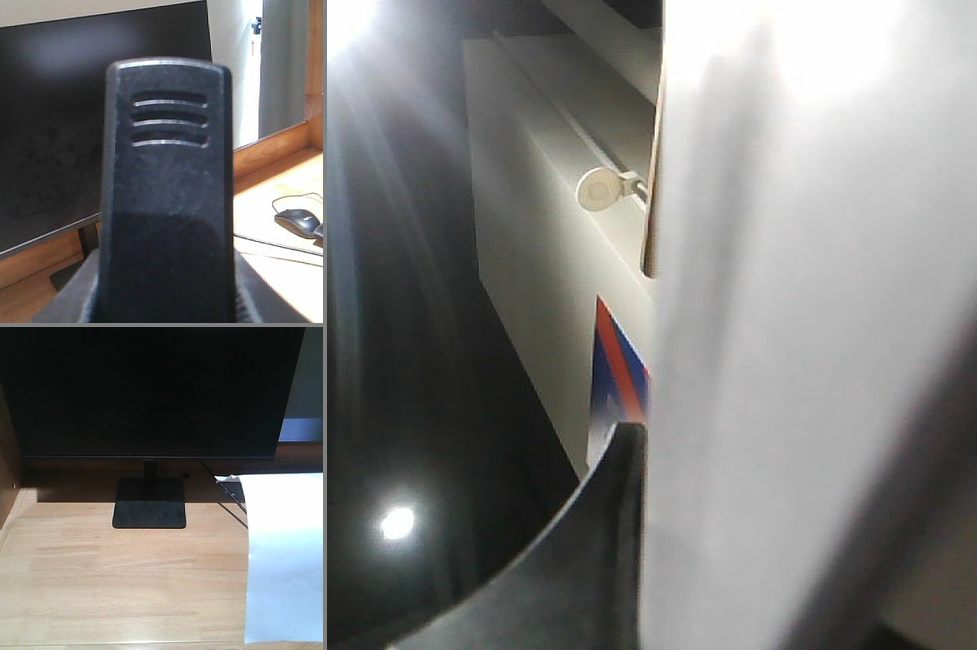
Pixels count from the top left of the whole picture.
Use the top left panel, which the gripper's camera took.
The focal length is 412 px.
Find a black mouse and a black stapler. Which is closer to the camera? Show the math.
Black mouse: at (297, 219), depth ≈ 85.5 cm
Black stapler: at (165, 207), depth ≈ 8.9 cm
Compare the depths: 8.9 < 85.5
Closer to the camera: black stapler
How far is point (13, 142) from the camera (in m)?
0.582
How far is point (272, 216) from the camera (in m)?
0.935
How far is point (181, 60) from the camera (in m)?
0.101
